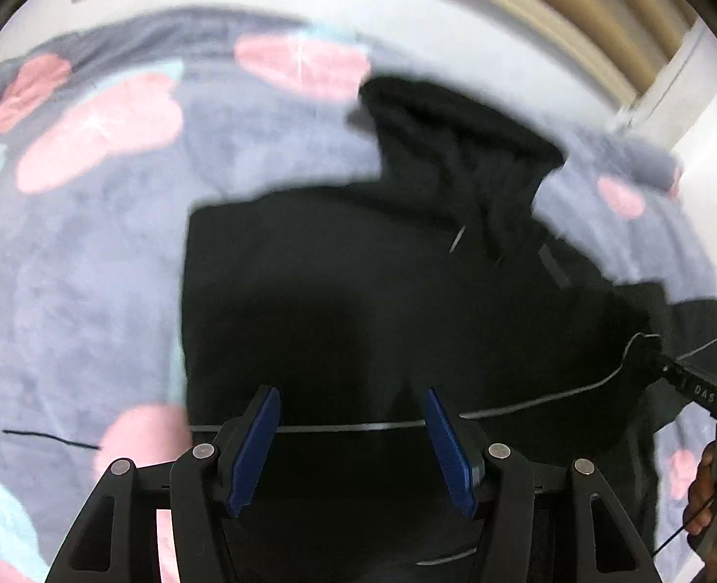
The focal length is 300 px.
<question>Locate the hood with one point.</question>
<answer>(454, 138)</answer>
